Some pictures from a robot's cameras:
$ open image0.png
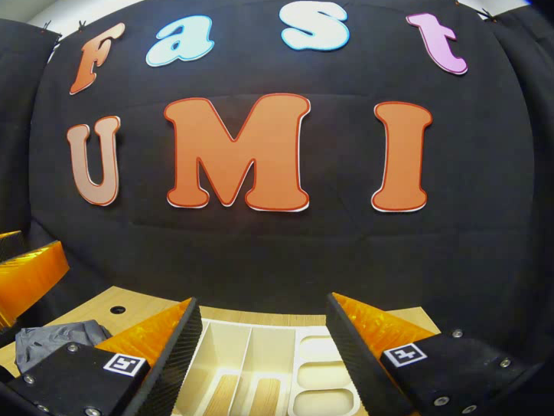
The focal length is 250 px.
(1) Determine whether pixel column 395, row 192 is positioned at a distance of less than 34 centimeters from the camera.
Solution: No.
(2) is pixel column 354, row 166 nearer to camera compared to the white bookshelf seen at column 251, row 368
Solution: No.
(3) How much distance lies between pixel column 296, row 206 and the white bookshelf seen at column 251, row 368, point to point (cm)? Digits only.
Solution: 42.9
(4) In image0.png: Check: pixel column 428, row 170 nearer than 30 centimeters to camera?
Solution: No.
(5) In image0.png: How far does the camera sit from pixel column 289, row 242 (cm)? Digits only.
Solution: 61.4
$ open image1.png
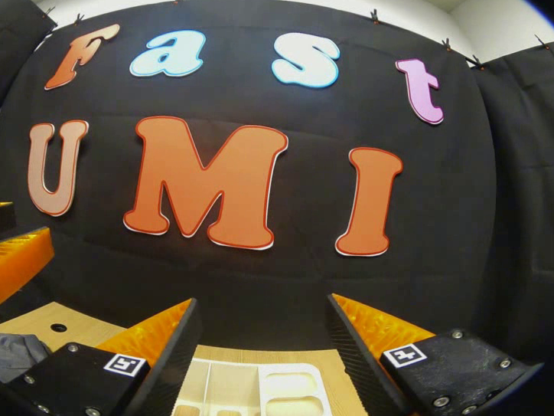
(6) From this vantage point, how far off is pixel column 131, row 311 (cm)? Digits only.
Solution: 56.3
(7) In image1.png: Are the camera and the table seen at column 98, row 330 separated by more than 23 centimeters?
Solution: Yes.
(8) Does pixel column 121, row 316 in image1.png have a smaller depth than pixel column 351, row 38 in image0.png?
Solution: No.
